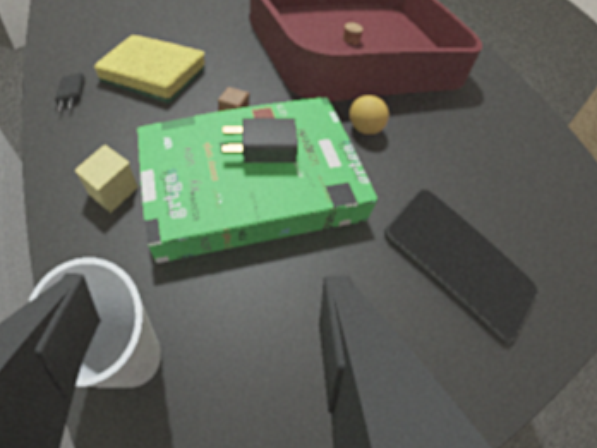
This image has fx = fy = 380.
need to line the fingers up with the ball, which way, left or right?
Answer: right
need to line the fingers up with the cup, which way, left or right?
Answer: left
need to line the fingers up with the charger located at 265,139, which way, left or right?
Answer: right
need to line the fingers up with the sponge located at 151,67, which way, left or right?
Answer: left
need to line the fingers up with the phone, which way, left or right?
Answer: right
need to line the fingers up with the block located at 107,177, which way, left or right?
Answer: left
